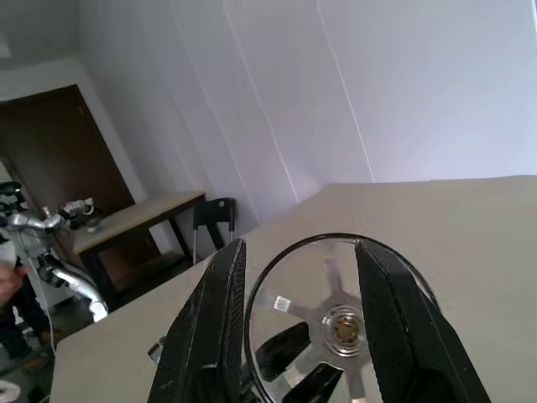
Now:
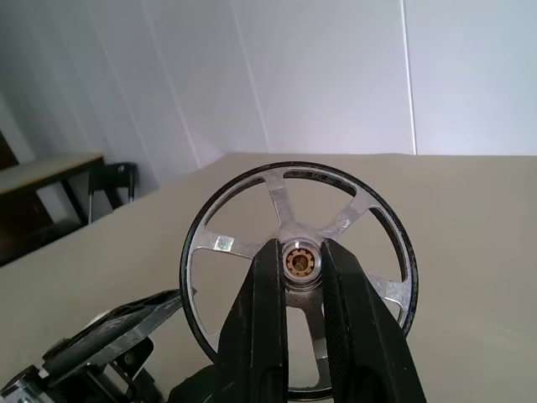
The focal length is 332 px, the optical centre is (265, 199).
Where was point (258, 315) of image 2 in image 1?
on the gripper
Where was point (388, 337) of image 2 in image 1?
on the gripper
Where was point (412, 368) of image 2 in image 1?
on the gripper
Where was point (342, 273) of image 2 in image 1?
on the gripper
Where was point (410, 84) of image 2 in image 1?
out of view
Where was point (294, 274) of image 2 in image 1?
moved
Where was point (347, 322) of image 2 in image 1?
on the gripper
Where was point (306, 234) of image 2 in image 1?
moved
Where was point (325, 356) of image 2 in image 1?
on the gripper
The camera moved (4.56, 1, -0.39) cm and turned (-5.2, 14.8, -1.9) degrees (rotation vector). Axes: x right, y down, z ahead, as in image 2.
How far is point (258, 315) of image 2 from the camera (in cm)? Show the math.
In image 1: it moves with the camera, so can't triangulate
Estimated depth ≈ 6.9 cm
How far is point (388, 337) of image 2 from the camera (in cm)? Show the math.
In image 1: it moves with the camera, so can't triangulate
Estimated depth ≈ 6.6 cm
